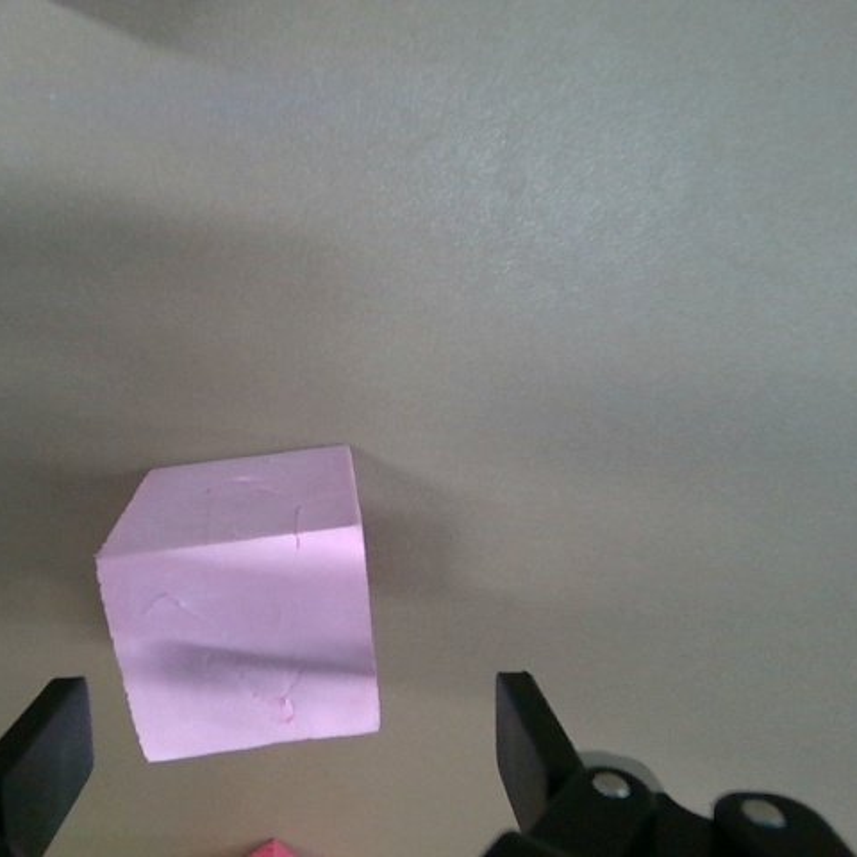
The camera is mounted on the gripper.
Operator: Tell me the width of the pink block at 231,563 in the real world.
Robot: around 6.2 centimetres
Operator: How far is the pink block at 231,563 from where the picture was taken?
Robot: around 16.3 centimetres
